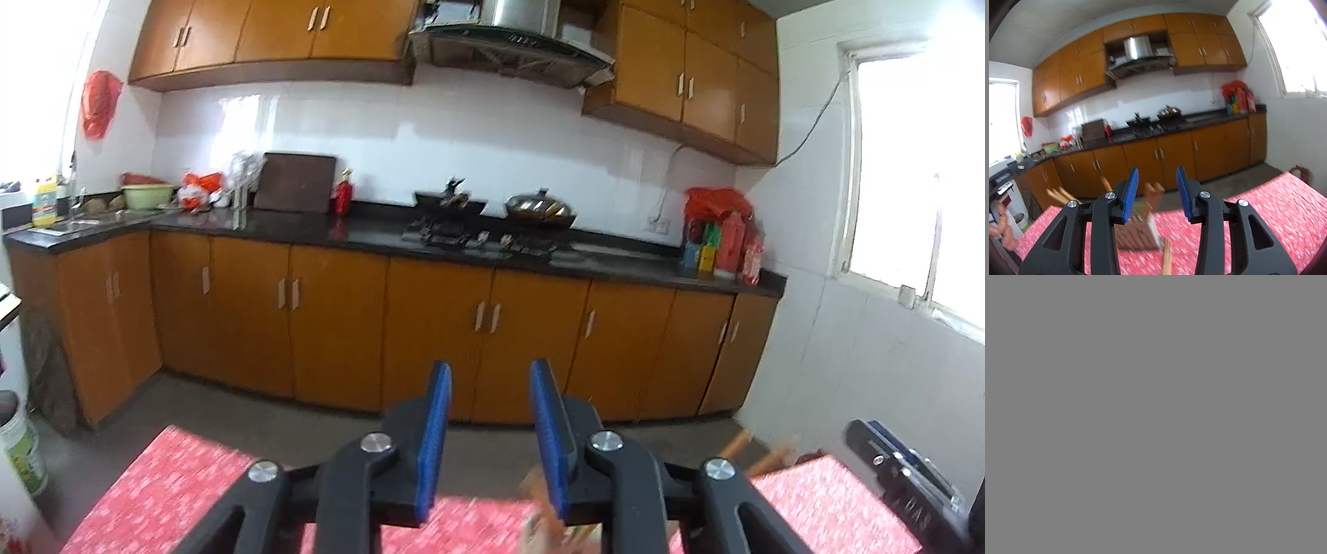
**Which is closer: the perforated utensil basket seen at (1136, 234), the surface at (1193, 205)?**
The surface at (1193, 205).

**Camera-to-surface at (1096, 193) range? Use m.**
~1.52 meters.

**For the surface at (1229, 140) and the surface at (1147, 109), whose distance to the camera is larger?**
The surface at (1147, 109).

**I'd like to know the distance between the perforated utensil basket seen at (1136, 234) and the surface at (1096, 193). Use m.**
~1.59 meters.

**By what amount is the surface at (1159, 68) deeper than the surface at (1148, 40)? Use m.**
~0.28 meters.

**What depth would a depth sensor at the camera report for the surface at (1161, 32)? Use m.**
~1.38 meters.

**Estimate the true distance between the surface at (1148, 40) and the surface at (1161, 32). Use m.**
~0.23 meters.

